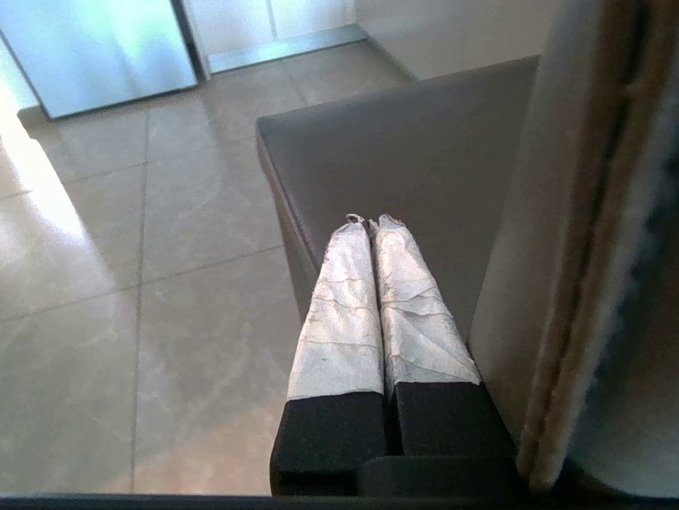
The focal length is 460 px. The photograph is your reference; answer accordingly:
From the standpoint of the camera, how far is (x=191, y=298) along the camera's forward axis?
107.2 cm

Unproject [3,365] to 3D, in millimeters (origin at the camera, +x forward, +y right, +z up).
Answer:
(974, -729, -241)

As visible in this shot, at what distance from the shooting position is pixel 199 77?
202.7cm

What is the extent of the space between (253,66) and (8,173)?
107.4cm

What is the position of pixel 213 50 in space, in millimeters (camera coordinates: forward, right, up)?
(1999, -547, 889)

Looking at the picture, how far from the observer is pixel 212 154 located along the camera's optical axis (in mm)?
1544

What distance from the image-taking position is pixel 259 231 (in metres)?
1.227

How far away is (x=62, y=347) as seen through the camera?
3.276ft

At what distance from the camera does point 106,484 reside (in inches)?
30.17

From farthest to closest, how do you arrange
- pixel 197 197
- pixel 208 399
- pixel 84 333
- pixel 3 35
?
pixel 3 35 > pixel 197 197 > pixel 84 333 > pixel 208 399

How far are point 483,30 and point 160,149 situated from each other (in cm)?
110.7

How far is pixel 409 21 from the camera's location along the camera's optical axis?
1.379 m

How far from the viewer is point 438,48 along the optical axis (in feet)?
4.174

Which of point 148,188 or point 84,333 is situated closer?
point 84,333

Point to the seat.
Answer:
(397, 155)

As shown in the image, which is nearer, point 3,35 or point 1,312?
point 1,312

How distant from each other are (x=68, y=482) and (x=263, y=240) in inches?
26.15

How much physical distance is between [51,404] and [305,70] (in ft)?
5.203
